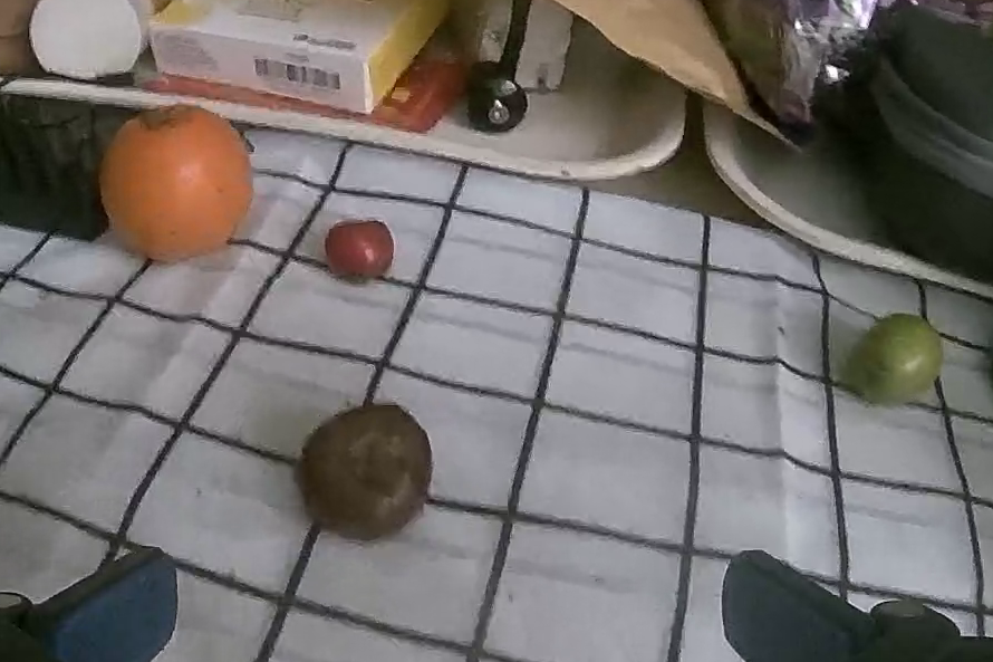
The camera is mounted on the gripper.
Prompt: Pick the item nearer the photo's right edge: the small red fruit seen at <360, 249> or the yellow-green fruit seen at <894, 365>?
A: the yellow-green fruit B: the small red fruit
Response: A

Prompt: Compared with the right side of the image, does the left side show more or less of the yellow-green fruit seen at <894, 365>?
A: more B: less
Response: B

